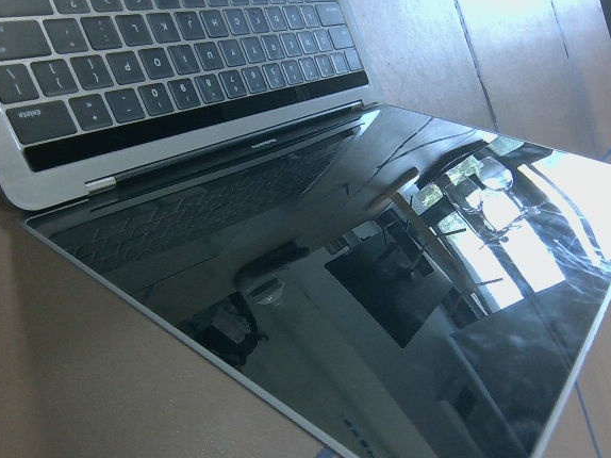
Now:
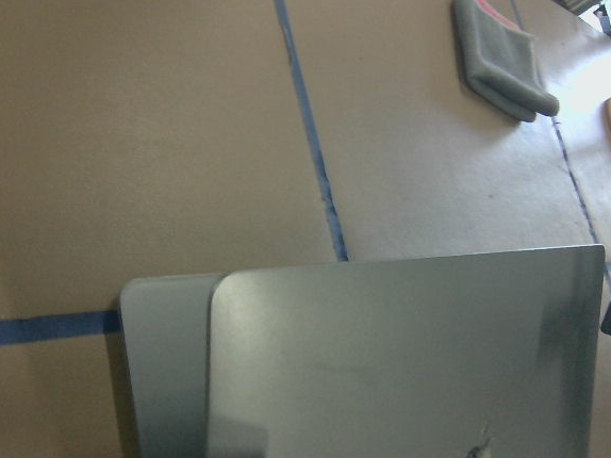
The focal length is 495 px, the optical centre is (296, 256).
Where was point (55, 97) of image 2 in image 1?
out of view
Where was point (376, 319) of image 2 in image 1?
out of view
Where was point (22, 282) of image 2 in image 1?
out of view
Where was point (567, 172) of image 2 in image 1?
out of view
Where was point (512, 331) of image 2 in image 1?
out of view
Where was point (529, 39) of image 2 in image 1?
out of view
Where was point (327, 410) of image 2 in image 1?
out of view
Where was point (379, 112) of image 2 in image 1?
out of view
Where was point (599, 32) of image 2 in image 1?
out of view
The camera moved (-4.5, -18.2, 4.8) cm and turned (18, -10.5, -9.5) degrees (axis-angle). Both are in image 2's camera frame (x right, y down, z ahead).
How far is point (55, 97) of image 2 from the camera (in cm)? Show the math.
Match in image 1: out of view, so can't triangulate
Depth ≈ 23.2 cm
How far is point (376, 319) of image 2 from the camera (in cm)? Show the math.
Match in image 1: out of view, so can't triangulate
Depth ≈ 23.1 cm
